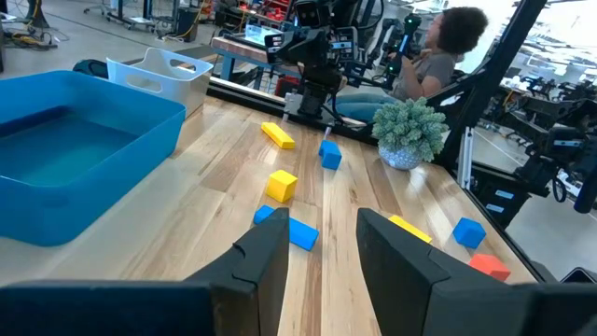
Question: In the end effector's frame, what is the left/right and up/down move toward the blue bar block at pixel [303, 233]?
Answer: left 7 millimetres / down 130 millimetres

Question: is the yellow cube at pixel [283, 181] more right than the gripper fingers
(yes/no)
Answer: no

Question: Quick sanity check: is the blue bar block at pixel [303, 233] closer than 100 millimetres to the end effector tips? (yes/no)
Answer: no

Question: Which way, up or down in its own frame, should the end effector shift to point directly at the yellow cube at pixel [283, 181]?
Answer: down

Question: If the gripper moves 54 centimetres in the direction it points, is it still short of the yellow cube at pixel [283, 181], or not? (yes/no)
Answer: no

